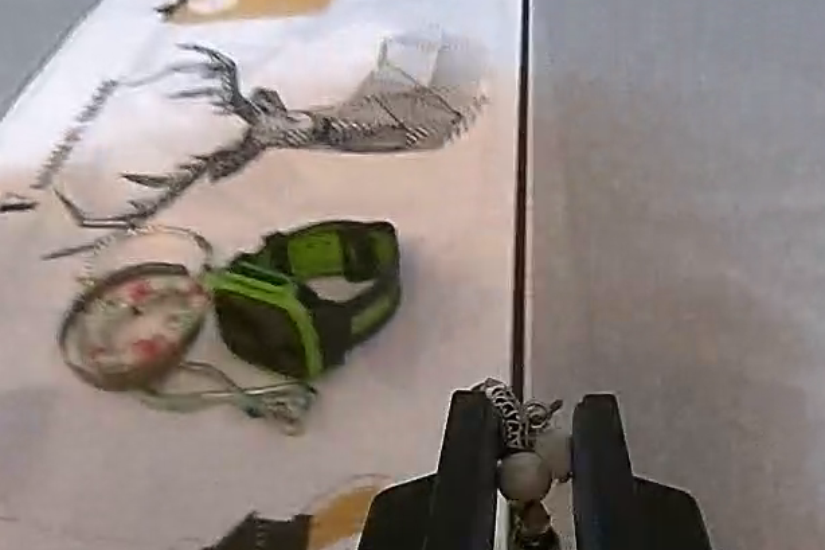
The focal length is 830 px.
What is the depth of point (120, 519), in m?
0.232
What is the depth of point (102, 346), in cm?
28.9
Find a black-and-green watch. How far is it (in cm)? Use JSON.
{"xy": [273, 323], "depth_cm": 26.2}
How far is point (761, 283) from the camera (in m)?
0.306
